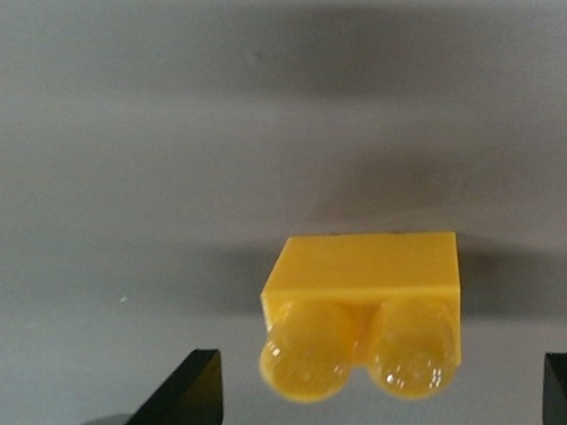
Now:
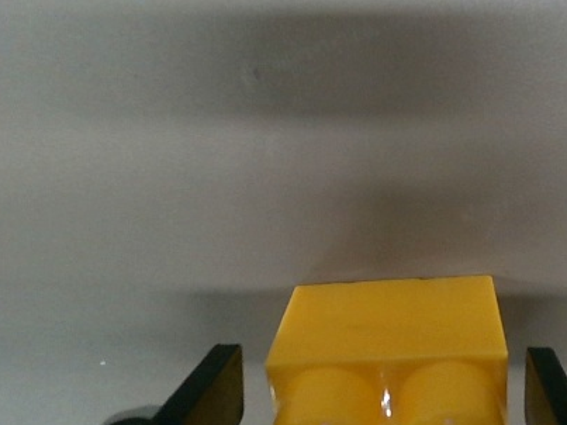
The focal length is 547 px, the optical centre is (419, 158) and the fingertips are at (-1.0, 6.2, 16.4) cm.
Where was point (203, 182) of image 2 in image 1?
[211, 146]
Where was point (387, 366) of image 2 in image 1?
[361, 300]
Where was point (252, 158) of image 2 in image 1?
[254, 127]
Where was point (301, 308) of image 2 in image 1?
[293, 254]
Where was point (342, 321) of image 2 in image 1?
[326, 264]
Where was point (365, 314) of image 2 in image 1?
[346, 260]
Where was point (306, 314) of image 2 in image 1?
[296, 258]
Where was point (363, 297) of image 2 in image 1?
[345, 246]
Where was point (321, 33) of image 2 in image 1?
[315, 22]
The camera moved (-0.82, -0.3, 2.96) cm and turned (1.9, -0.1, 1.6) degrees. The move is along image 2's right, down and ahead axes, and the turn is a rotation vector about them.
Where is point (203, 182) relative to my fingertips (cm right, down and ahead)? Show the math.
Match in image 1: (211, 146)
Lens distortion: small
With the camera's turn undone = (211, 146) rotated by (-1.9, 0.1, -1.6) degrees = (212, 170)
Disparity in y = 170 - 182 = -12 px
Pixels from centre = 170 - 158 = 12 px
Depth = (focal length * move down - pixels from centre * move ahead) / disparity = (547 * (-0.3) - 12 * 2.96) / (-12) = (-164.1 - 35.52) / (-12) = -199.62 / (-12) = 16.6 cm
Right of the camera = (x - centre x) * depth / focal length = (203 - 419) * 16.6 / 547 = -6.6 cm
Down from the camera = (y - centre y) * depth / focal length = (182 - 158) * 16.6 / 547 = 0.7 cm
Offset = (right, down, depth) - fingertips = (-6.6, 0.7, 16.6) - (-1.0, 6.2, 16.4) = (-5.6, -5.5, 0.2) cm
Between the fingers? no
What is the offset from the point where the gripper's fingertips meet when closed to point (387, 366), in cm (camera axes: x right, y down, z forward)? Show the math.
Match in image 1: (361, 300)
Lens distortion: small
With the camera's turn undone = (361, 300) rotated by (-1.9, 0.1, -1.6) degrees = (366, 321)
Disparity in y = 321 - 366 = -45 px
Pixels from centre = 321 - 158 = 163 px
Depth = (focal length * move down - pixels from centre * move ahead) / disparity = (547 * (-0.3) - 163 * 2.96) / (-45) = (-164.1 - 482.48) / (-45) = -646.58 / (-45) = 14.4 cm
Right of the camera = (x - centre x) * depth / focal length = (387 - 419) * 14.4 / 547 = -0.8 cm
Down from the camera = (y - centre y) * depth / focal length = (366 - 158) * 14.4 / 547 = 5.5 cm
Offset = (right, down, depth) - fingertips = (-0.8, 5.5, 14.4) - (-1.0, 6.2, 16.4) = (0.2, -0.7, -2.0) cm
Between the fingers? yes
